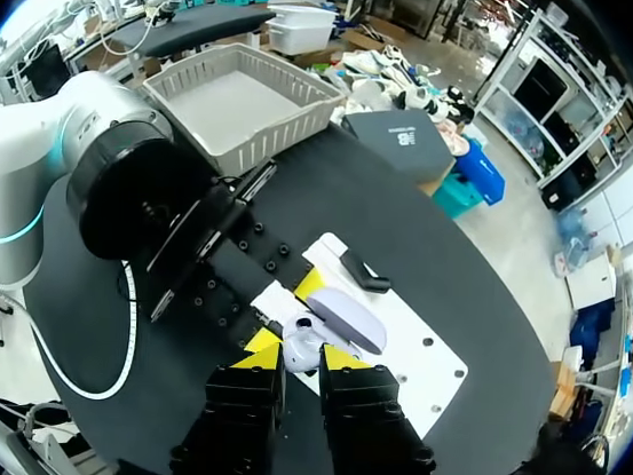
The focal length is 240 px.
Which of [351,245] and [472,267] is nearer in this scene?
[351,245]

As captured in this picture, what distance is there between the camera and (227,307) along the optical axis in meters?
0.13

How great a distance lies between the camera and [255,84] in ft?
1.50

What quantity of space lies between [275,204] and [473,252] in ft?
1.12

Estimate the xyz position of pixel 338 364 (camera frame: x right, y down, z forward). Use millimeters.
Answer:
(9, 51, 88)

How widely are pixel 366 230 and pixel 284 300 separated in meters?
0.15

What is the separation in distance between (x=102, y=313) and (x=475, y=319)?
1.849 ft

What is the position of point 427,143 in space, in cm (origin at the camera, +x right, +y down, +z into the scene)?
(33.7, -28.7, 63.9)

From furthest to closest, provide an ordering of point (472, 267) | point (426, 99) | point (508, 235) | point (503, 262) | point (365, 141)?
point (508, 235) → point (503, 262) → point (426, 99) → point (365, 141) → point (472, 267)

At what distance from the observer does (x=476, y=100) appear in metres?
2.26

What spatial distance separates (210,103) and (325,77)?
2.369 ft

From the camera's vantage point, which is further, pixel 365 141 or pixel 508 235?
pixel 508 235

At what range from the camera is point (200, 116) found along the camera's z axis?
0.40 metres

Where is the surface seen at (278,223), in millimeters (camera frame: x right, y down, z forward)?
(-51, -19, 322)

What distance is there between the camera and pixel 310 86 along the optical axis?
0.39 metres

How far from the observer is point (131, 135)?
74 millimetres

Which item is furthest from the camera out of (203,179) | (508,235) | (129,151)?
(508,235)

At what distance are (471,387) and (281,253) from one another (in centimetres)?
36.4

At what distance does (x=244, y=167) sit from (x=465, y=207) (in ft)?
3.63

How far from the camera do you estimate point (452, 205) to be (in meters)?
1.07

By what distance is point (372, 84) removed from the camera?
681mm

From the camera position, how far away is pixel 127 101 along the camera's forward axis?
0.13 m

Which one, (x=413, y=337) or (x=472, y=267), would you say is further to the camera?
(x=472, y=267)
